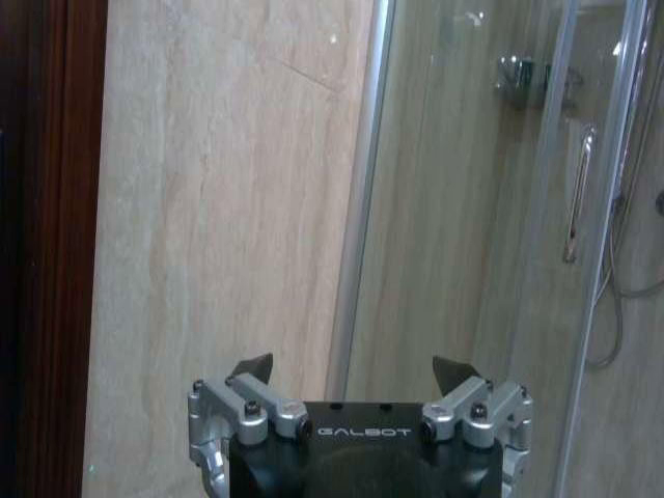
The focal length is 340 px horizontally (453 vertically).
What's the range from the camera to pixel [328, 283]? about 75.3 cm
What's nearer the camera in this picture, pixel [267, 292] or pixel [112, 432]? pixel [112, 432]
Quick one: depth of pixel [205, 83]? about 52.8 cm
Which has more distance from the camera: pixel [258, 421] or pixel [510, 177]? pixel [510, 177]
From this vantage point, how far off is pixel [500, 161]? about 56.2 cm
